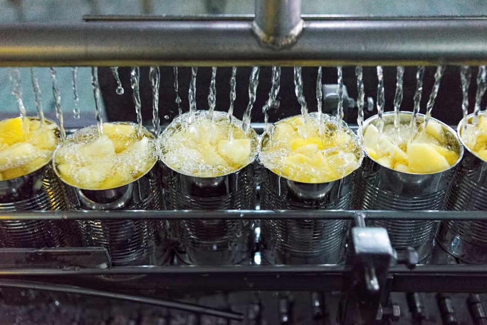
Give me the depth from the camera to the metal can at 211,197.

approximately 562 millimeters

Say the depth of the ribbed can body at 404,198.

approximately 563 millimeters

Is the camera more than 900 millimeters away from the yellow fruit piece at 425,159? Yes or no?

no

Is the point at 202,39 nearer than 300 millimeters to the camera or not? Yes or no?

no

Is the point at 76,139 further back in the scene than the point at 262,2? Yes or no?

yes

